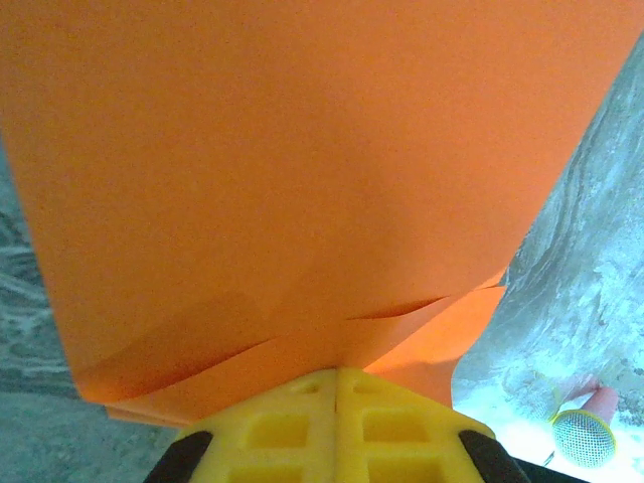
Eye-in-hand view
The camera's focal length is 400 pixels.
In camera coordinates, the spot at pixel (x=170, y=324) has a depth of fifty-seven millimetres.
The depth of the spot at pixel (x=623, y=288) is two hundred forty-four millimetres.
In this image, the depth of the spot at pixel (x=452, y=124) is roughly sixty-nine millimetres.
The actual distance between the spot at pixel (x=449, y=284) and the spot at pixel (x=170, y=324) is close to sixty-eight millimetres.
In terms of distance to the camera, between the spot at pixel (x=449, y=284) and the spot at pixel (x=462, y=389) the larger belongs to the spot at pixel (x=462, y=389).
The distance from the spot at pixel (x=500, y=216) to the spot at pixel (x=462, y=389) is ninety millimetres.
Seen from the camera, the spot at pixel (x=500, y=216) lies at a depth of ninety-eight millimetres.
